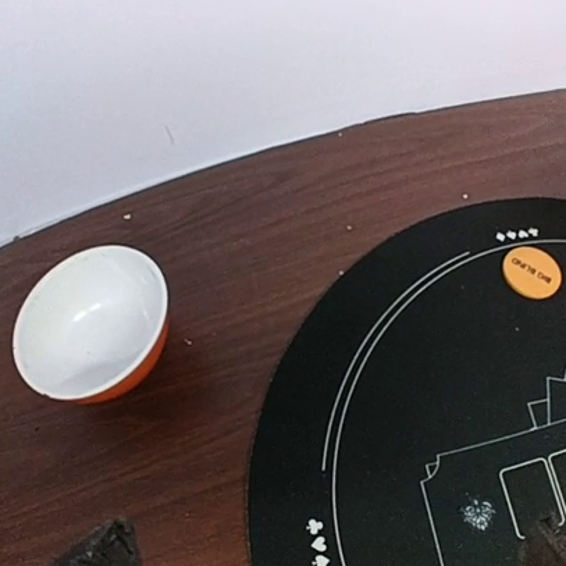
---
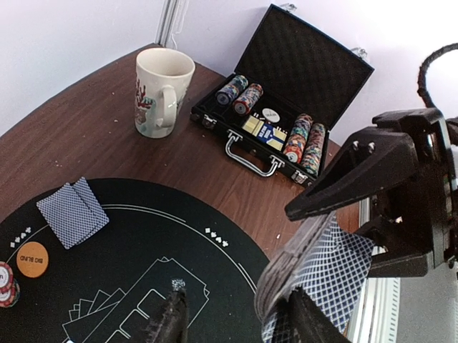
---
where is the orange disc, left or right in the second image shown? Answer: left
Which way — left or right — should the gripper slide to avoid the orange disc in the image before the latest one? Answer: left
